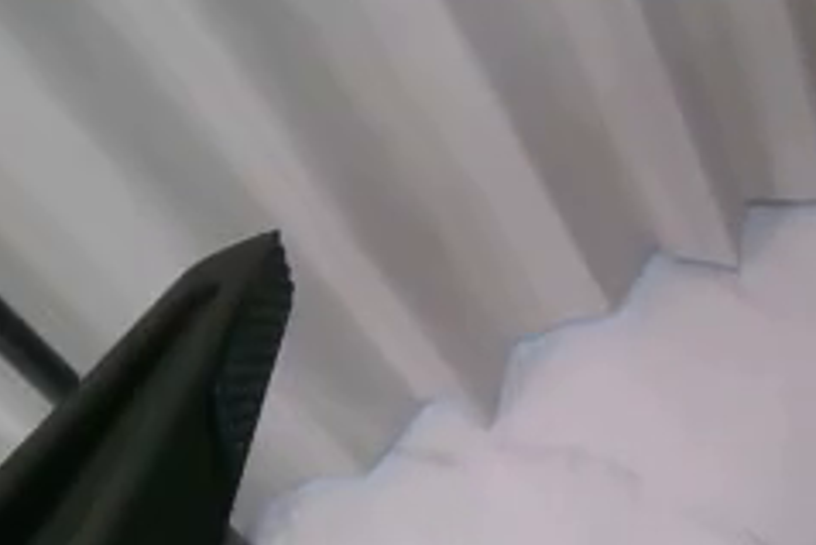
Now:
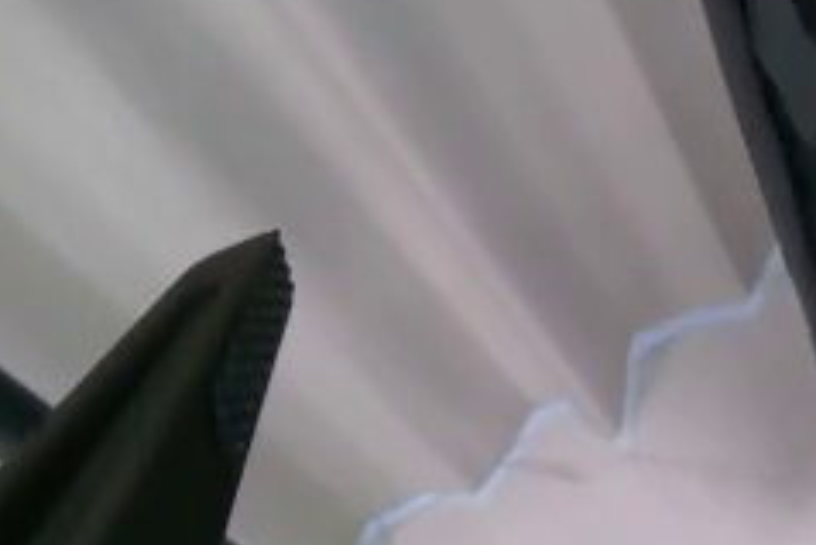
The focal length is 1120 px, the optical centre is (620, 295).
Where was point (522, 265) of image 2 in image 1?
[404, 266]
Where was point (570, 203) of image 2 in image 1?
[449, 216]
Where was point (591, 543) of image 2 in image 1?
[459, 515]
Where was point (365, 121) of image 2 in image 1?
[260, 130]
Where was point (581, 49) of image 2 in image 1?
[448, 80]
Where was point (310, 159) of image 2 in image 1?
[214, 161]
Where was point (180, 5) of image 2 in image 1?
[103, 25]
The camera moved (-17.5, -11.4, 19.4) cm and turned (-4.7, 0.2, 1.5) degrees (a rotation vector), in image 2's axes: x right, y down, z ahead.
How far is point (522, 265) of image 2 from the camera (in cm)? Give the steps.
In image 1: (404, 266)
Lens distortion: small
Without the rotation = (404, 266) rotated by (4.7, -0.2, -1.5) degrees = (397, 179)
Shift in x = 397 - 522 = -125 px
Pixels from centre = 397 - 620 = -223 px
Depth = (focal length * move right - pixels from centre * move ahead) / shift = (1120 * (-17.5) - (-223) * 19.4) / (-125) = (-19600 - (-4326.2)) / (-125) = -15273.8 / (-125) = 122.2 cm
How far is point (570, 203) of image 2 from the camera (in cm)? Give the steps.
In image 1: (449, 216)
Lens distortion: small
Without the rotation = (449, 216) rotated by (4.7, -0.2, -1.5) degrees = (440, 127)
Shift in x = 440 - 570 = -130 px
Pixels from centre = 440 - 620 = -180 px
Depth = (focal length * move right - pixels from centre * move ahead) / shift = (1120 * (-17.5) - (-180) * 19.4) / (-130) = (-19600 - (-3492)) / (-130) = -16108 / (-130) = 123.9 cm
